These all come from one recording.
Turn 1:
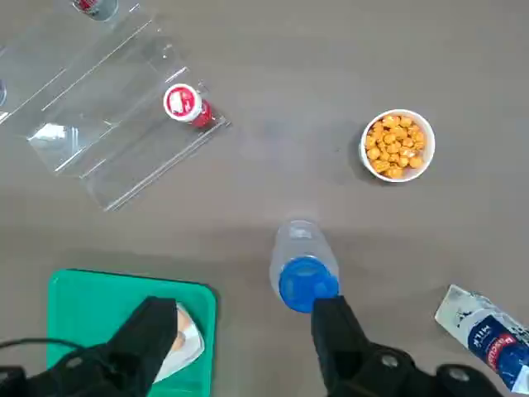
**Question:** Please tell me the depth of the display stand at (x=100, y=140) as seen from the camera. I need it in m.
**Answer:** The camera sees the display stand at (x=100, y=140) at a depth of 0.612 meters.

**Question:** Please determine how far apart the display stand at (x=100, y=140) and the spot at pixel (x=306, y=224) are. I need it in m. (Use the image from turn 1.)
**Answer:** The distance separating the display stand at (x=100, y=140) and the spot at pixel (x=306, y=224) is roughly 0.424 meters.

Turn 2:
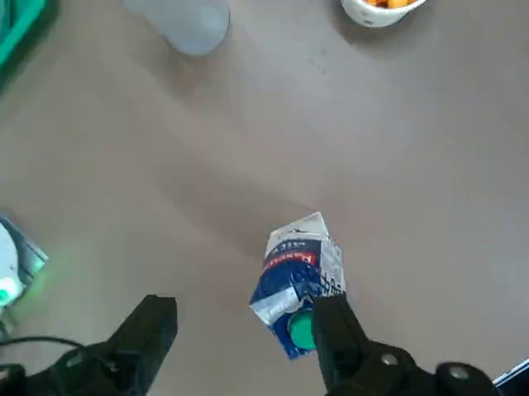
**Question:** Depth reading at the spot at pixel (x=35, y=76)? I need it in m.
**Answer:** The camera's distance to the spot at pixel (x=35, y=76) comes out to 0.452 meters.

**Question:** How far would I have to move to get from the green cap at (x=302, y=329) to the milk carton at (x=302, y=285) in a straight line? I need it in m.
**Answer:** The direct distance between the green cap at (x=302, y=329) and the milk carton at (x=302, y=285) works out to 0.040 meters.

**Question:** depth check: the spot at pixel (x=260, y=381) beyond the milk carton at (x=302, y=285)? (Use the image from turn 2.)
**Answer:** Yes

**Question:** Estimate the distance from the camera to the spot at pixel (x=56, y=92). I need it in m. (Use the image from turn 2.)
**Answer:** By my estimate, the spot at pixel (x=56, y=92) is 0.452 meters from the camera.

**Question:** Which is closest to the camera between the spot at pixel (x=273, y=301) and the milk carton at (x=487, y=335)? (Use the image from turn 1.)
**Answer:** Between the spot at pixel (x=273, y=301) and the milk carton at (x=487, y=335), the one more in the foreground is the milk carton at (x=487, y=335).

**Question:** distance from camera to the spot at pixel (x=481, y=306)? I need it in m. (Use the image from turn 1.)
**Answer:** By my estimate, the spot at pixel (x=481, y=306) is 0.517 meters from the camera.

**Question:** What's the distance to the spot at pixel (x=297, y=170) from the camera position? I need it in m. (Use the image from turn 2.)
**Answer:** The depth of the spot at pixel (x=297, y=170) is 0.429 meters.

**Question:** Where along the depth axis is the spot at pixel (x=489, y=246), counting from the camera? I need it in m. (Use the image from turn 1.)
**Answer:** From the lens, the spot at pixel (x=489, y=246) is about 0.586 meters away.

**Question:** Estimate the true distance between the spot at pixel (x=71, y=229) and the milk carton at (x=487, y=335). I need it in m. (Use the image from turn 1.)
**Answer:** From the spot at pixel (x=71, y=229) to the milk carton at (x=487, y=335) it is 0.745 meters.

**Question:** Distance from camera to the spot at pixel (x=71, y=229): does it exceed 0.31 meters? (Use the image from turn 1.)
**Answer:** Yes

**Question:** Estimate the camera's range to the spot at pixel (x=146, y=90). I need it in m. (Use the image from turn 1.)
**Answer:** Measured from the camera, the spot at pixel (x=146, y=90) is 0.597 meters away.

